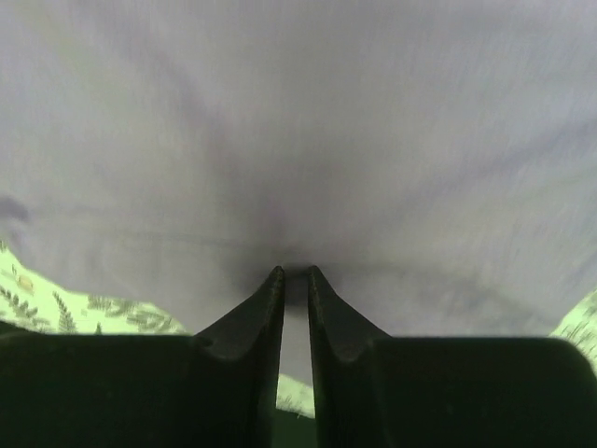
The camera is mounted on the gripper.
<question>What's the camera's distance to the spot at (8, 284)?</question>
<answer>~19.6 cm</answer>
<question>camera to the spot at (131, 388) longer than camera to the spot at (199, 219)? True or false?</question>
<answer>False</answer>
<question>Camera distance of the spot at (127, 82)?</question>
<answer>~12.9 cm</answer>
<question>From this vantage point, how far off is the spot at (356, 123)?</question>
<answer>~12.3 cm</answer>
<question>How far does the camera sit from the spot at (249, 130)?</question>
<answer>~13.0 cm</answer>
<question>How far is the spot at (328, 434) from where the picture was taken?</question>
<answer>~7.4 cm</answer>
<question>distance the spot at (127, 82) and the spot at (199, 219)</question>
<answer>~5.7 cm</answer>
